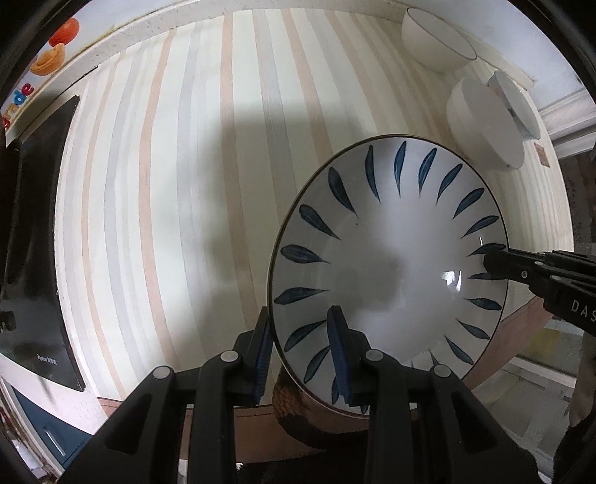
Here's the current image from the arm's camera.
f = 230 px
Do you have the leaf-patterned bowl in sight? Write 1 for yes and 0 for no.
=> 1
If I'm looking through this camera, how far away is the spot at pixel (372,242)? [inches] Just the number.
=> 5.9
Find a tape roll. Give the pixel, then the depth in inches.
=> Not visible
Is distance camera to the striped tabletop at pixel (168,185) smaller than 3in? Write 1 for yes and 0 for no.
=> 0
